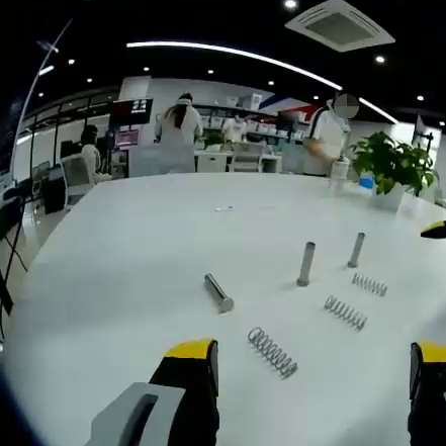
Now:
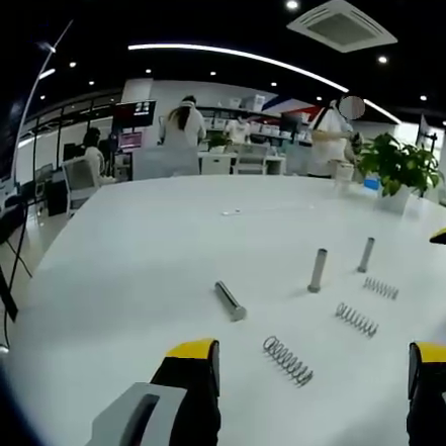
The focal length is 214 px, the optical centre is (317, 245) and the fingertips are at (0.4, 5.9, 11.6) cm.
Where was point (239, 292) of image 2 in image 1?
[228, 286]
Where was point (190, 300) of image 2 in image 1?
[181, 293]
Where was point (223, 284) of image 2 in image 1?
[211, 277]
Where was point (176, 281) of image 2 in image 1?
[168, 275]
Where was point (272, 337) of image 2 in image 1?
[257, 328]
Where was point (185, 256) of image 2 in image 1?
[178, 251]
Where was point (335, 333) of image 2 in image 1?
[323, 326]
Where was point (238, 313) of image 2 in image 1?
[225, 304]
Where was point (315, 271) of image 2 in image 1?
[303, 265]
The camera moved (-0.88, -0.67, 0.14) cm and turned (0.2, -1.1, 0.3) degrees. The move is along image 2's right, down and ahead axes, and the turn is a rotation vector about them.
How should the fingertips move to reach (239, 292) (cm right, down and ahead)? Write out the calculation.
In image 1: (228, 286)
Lens distortion: small
Without the rotation = (228, 286) rotated by (-0.2, 1.1, -0.3) degrees = (233, 287)
Shift in x = 233 - 239 = -6 px, too small to triangulate
Depth ~ 24.0 cm
Right of the camera ~ -9.4 cm
Down from the camera ~ 5.6 cm
Offset = (right, down, depth) - fingertips = (-9.4, 5.6, 24.0) - (0.4, 5.9, 11.6) = (-9.8, -0.3, 12.4) cm
Between the fingers? no
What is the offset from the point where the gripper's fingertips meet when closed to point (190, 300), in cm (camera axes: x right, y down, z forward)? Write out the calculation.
In image 1: (181, 293)
Lens distortion: too large to triangulate
Depth ~ 20.5 cm
Right of the camera ~ -14.3 cm
Down from the camera ~ 6.2 cm
Offset = (right, down, depth) - fingertips = (-14.3, 6.2, 20.5) - (0.4, 5.9, 11.6) = (-14.7, 0.3, 8.9) cm
Between the fingers? no
